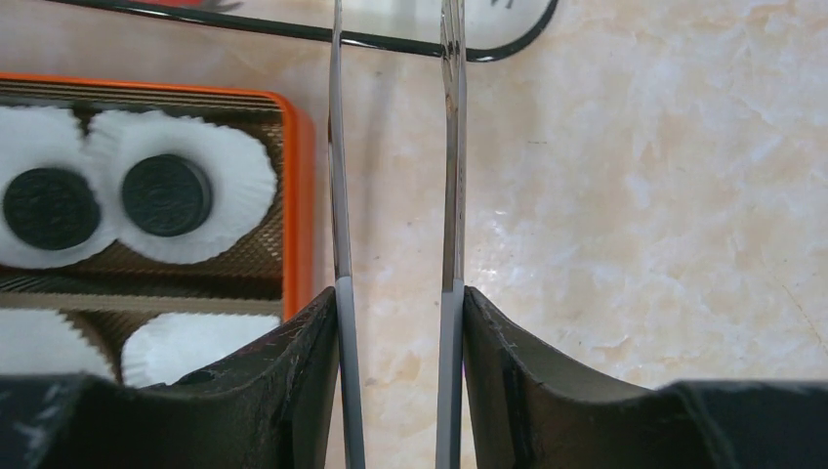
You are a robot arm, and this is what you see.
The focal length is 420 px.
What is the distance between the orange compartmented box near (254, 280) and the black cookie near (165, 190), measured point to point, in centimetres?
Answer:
roughly 7.0 cm
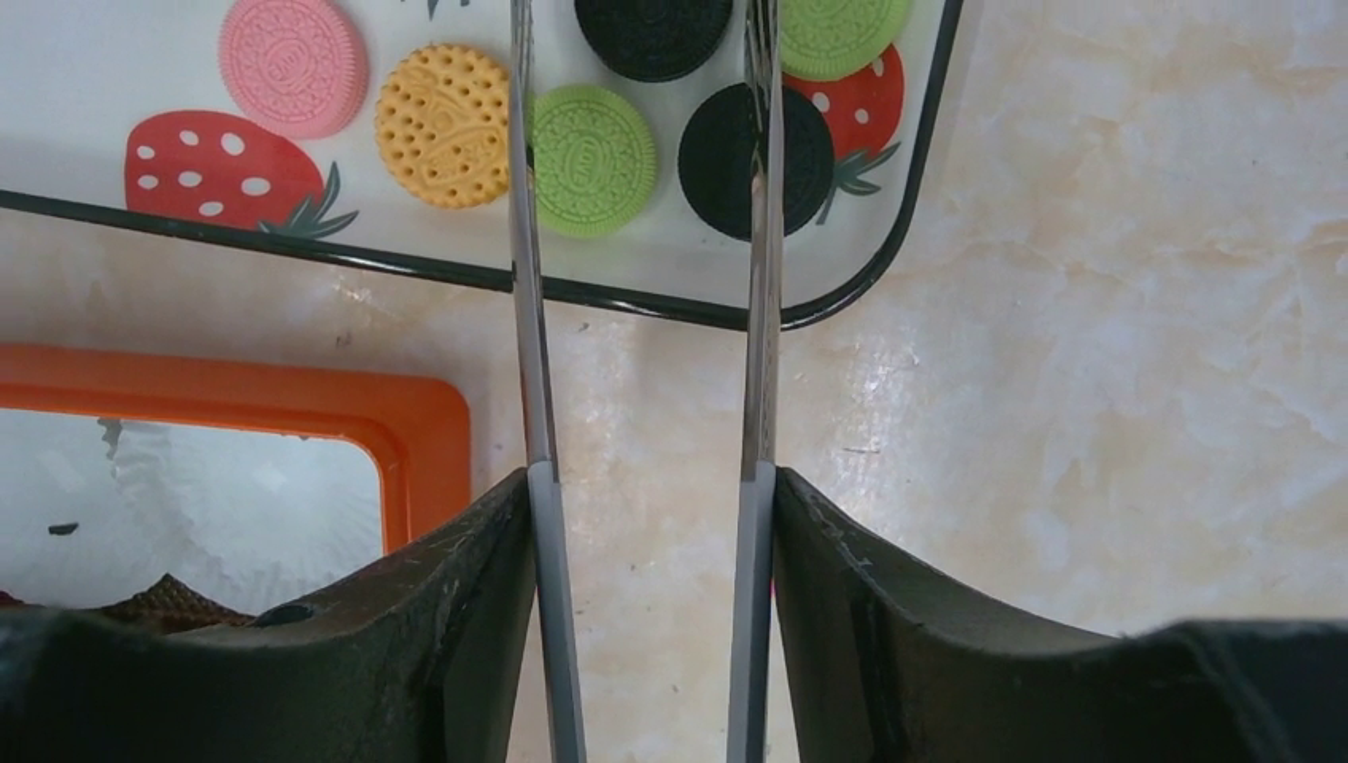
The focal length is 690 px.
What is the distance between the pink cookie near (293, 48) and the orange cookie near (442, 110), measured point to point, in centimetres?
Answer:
roughly 5.3 cm
